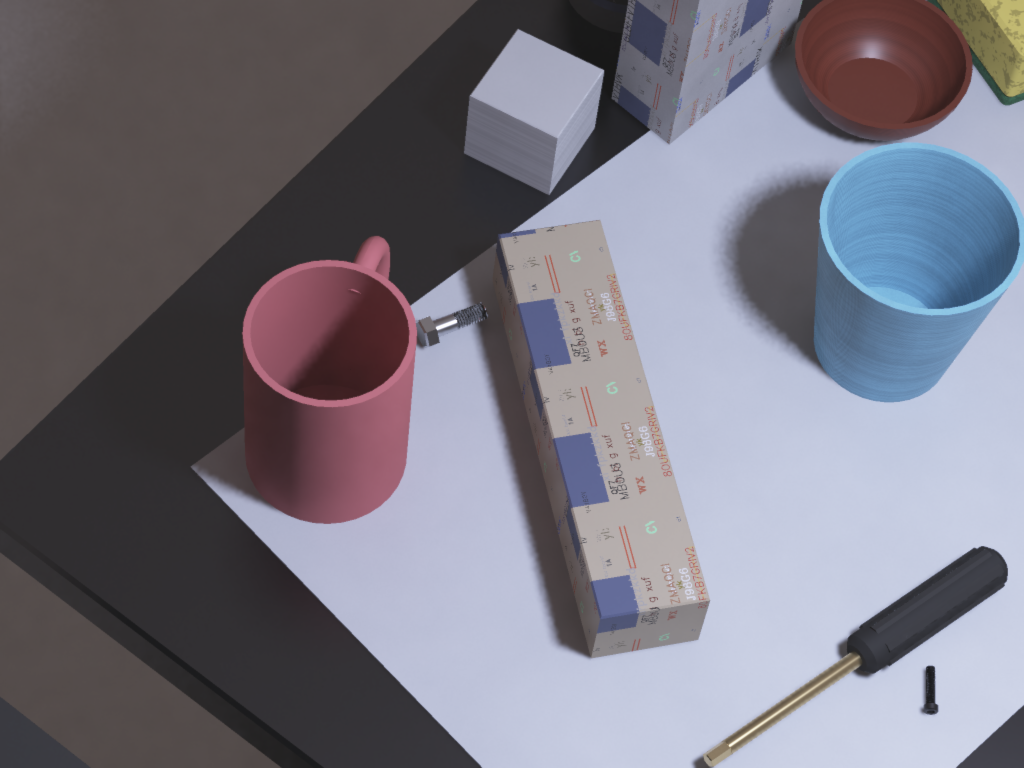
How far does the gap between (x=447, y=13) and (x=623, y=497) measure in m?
1.227

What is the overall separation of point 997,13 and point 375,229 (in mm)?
308

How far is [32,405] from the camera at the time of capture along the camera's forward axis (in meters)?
2.057

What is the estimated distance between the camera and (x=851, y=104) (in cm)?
127.3

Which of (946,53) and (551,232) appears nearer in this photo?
(551,232)

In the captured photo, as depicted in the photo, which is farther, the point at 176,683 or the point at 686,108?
the point at 686,108

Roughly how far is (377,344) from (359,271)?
48 mm

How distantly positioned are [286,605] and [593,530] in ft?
0.431

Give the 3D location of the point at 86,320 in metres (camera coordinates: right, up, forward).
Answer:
(-0.330, 0.049, 2.100)

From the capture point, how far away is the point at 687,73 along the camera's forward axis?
1.214 metres

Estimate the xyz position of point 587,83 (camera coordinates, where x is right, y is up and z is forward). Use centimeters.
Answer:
(3.4, 13.5, 121.7)

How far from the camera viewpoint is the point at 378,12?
2279mm

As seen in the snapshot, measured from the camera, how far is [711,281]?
121.9 centimetres

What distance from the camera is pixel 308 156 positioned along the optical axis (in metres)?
2.197

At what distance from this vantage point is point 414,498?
1.150 meters

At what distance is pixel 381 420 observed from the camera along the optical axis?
1.083 metres

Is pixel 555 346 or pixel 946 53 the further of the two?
pixel 946 53

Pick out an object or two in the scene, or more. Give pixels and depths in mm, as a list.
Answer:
- bowl [882, 66]: 1286 mm
- bolt [930, 692]: 1116 mm
